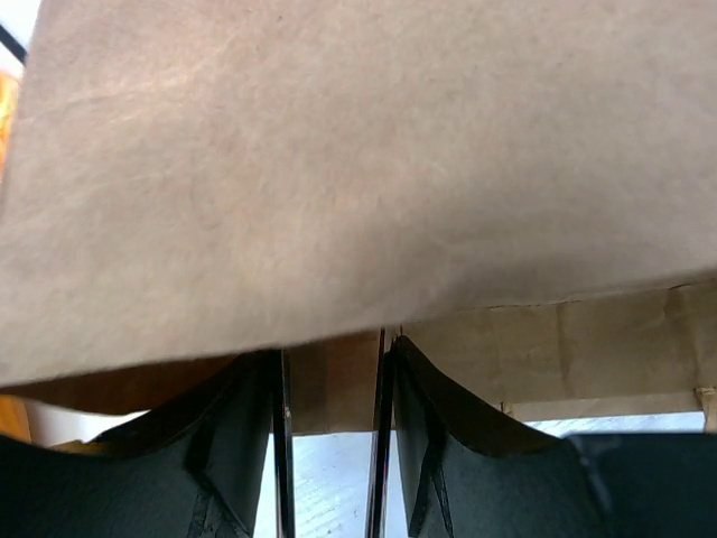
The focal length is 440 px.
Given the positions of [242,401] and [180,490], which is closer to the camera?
[180,490]

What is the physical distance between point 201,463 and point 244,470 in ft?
0.10

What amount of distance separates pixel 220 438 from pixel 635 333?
0.528 feet

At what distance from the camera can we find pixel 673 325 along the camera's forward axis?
0.555 ft

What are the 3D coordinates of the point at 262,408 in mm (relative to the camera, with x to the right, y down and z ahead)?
(-29, 38, 122)

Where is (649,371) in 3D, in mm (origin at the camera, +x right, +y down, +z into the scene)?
(111, 39, 169)

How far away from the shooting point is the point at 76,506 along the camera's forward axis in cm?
4.6

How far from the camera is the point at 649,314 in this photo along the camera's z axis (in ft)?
0.56

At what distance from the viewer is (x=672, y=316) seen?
170 millimetres

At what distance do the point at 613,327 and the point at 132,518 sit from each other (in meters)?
0.17

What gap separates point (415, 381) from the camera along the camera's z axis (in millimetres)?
107

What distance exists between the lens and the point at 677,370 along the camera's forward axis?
167 millimetres

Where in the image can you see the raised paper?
[336, 168]

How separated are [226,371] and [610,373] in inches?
5.76

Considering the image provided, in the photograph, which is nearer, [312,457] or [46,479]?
[46,479]

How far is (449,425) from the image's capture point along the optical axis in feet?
0.26

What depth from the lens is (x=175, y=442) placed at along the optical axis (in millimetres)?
68

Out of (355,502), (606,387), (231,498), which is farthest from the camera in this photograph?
(355,502)
